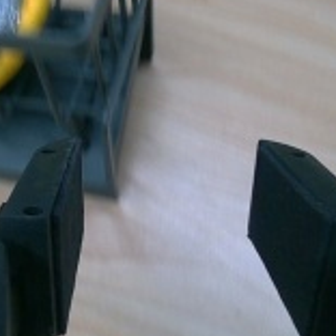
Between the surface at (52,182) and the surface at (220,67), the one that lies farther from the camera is the surface at (220,67).
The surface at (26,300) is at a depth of 75 mm.
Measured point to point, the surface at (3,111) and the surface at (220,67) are 122 mm apart.
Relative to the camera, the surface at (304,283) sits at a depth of 82 mm.
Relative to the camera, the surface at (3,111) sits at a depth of 229 mm.
